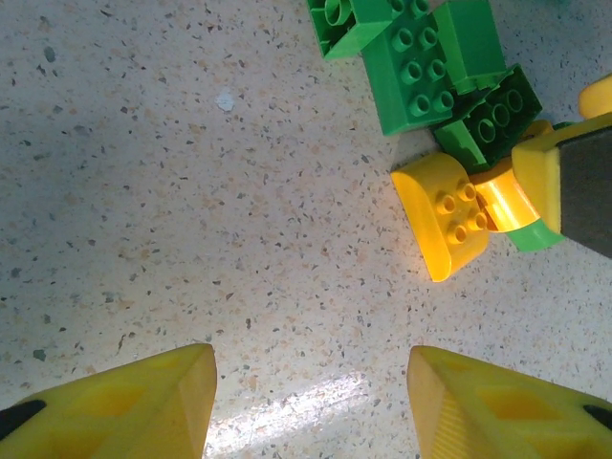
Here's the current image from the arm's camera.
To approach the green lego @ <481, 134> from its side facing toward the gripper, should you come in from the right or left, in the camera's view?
left
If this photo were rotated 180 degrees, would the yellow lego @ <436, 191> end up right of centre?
no
